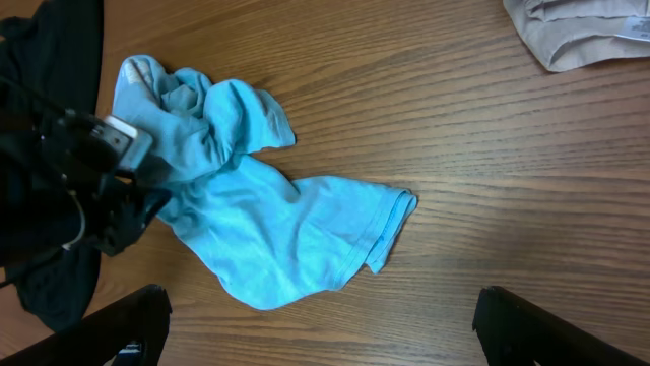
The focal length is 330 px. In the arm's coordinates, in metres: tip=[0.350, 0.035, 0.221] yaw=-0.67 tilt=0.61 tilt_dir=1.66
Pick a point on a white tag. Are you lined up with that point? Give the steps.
White tag: at (631, 29)
Going straight down, the gripper lands at: (432, 221)
Gap right in the image ≈ 0.131 m
Gap up in the image ≈ 0.139 m
Image right, in the arm's axes = (cos(yaw), sin(yaw)) = (cos(-0.67), sin(-0.67)) = (0.784, -0.621)
Image up, in the arm's axes = (-sin(yaw), cos(yaw)) = (0.621, 0.784)
Move = gap right × image right + gap up × image up = 0.131 × (0.784, -0.621) + 0.139 × (0.621, 0.784) = (0.189, 0.028) m
Goal = tip + move = (0.350, 0.035) + (0.189, 0.028) = (0.539, 0.063) m
Distance to move = √(0.189² + 0.028²) = 0.191 m
Lined up (within 0.02 m)? 0.191 ≥ 0.02, so no
